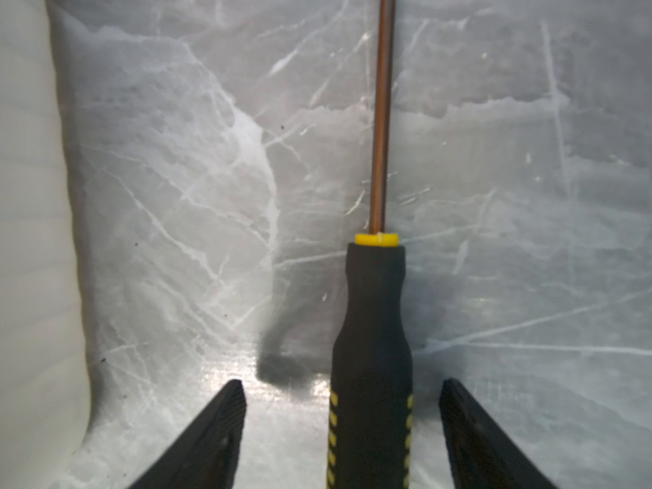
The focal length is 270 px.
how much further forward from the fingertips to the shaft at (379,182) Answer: 2.8 cm.
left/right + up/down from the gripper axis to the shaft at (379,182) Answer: 1.2 cm to the right and 6.2 cm up.
